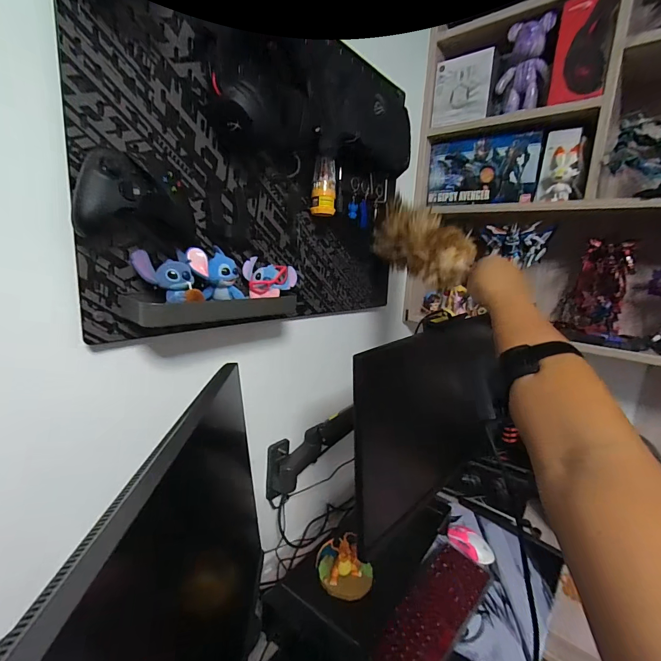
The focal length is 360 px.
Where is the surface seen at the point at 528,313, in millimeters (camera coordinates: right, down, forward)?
(221, -19, 401)

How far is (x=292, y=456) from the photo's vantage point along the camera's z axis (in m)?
0.857

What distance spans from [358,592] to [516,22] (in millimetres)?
1371

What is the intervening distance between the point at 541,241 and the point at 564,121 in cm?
28.1

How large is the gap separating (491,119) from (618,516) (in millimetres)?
1052

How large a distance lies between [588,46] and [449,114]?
0.326 m

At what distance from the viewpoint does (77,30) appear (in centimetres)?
41.7

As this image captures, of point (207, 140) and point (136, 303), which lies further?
point (207, 140)

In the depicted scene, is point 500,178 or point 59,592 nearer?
point 59,592

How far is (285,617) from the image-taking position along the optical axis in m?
0.699

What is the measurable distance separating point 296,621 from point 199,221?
757 mm

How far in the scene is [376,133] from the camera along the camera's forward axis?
2.507 feet

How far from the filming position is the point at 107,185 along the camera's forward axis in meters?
0.426

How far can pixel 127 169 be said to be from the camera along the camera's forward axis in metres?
0.442

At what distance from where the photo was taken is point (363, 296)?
0.967 metres

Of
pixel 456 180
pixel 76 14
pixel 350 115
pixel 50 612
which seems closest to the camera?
pixel 50 612

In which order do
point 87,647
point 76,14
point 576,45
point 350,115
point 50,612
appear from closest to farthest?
point 50,612 → point 76,14 → point 87,647 → point 350,115 → point 576,45

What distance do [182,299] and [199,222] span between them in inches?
5.79

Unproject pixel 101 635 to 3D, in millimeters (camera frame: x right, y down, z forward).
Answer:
(-353, 470, 553)

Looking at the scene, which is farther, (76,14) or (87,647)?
(87,647)

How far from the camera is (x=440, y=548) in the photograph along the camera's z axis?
36.39 inches

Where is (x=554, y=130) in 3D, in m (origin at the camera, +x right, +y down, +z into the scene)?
(0.558, -0.497, 0.894)

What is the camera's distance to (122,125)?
46.9 centimetres
